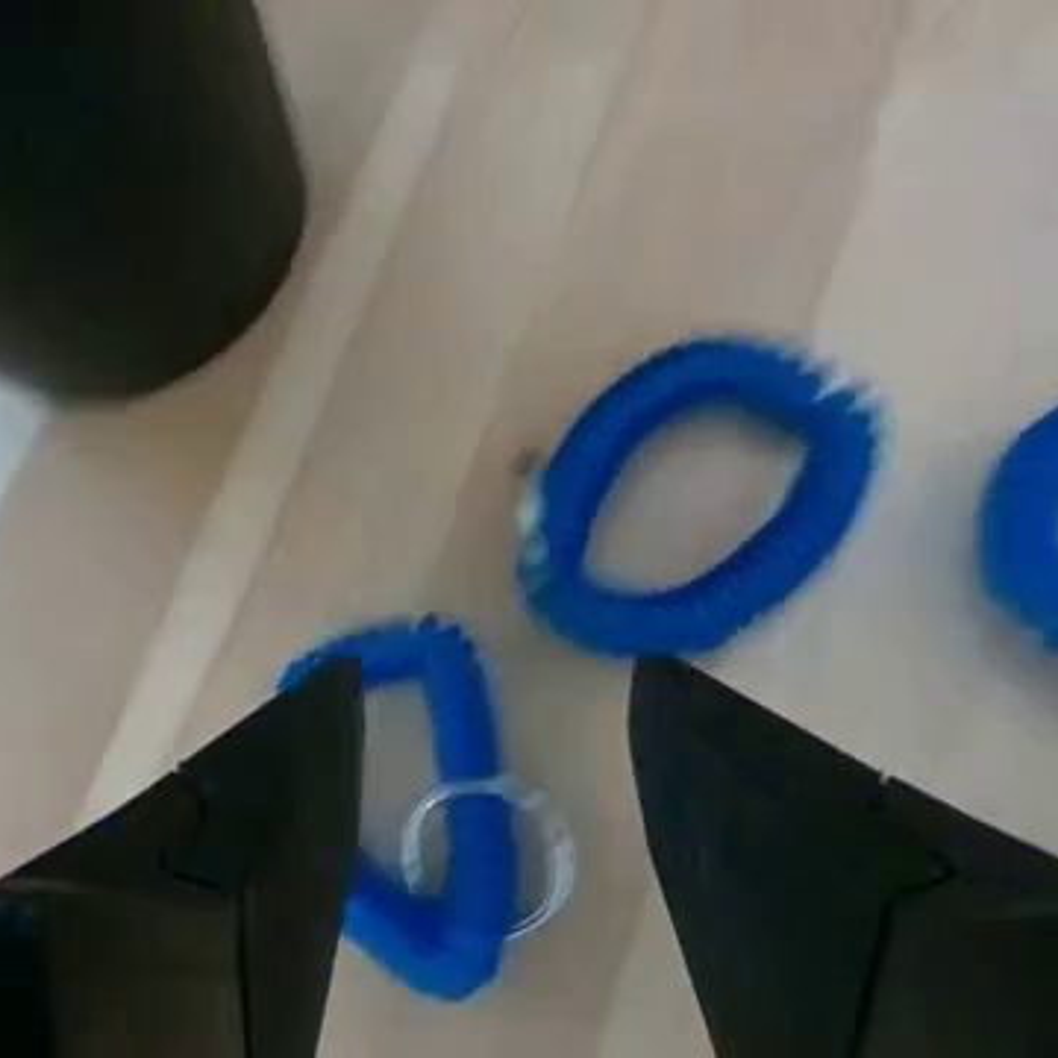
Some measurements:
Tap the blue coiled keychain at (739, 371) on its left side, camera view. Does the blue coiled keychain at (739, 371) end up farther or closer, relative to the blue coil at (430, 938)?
Farther
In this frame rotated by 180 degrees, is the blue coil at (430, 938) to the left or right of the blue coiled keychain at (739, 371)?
Right
